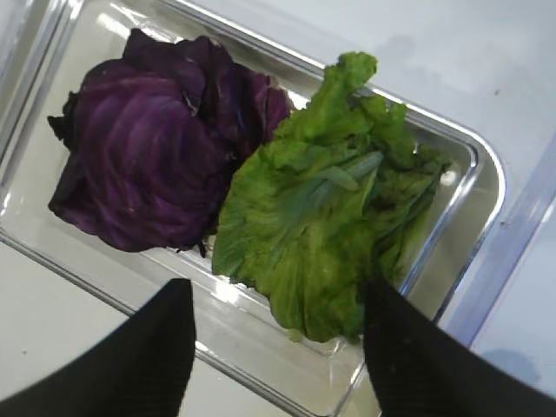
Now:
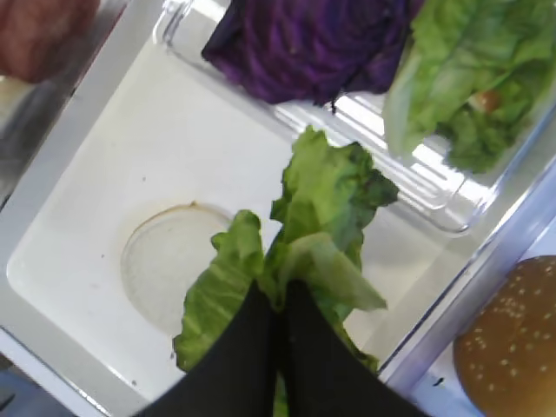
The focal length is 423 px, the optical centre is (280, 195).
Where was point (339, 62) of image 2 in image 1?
[186, 214]
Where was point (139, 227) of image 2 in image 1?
hidden
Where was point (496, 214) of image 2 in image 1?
hidden
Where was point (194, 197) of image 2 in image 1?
hidden
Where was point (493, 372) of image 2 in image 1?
out of view
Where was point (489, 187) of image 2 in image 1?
hidden
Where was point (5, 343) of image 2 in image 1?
out of view
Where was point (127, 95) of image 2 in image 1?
out of view
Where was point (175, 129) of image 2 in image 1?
[40, 285]
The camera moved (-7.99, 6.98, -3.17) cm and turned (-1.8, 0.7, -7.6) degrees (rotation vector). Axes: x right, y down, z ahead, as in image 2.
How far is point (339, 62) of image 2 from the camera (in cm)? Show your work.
Same point in image 1: (186, 214)
Lens distortion: small
With the camera's turn undone = (186, 214) rotated by (1.8, -0.7, 7.6) degrees = (180, 188)
Shift in x = 180 - 339 = -159 px
Pixels from centre = 180 - 280 = -100 px
Depth = (focal length * move right - pixels from centre * move ahead) / shift = (423 * (-7.99) - (-100) * (-3.17)) / (-159) = (-3379.77 - 317) / (-159) = -3696.77 / (-159) = 23.3 cm
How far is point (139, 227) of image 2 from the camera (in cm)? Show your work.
Same point in image 1: hidden, so can't triangulate
Estimated depth ~ 28.9 cm
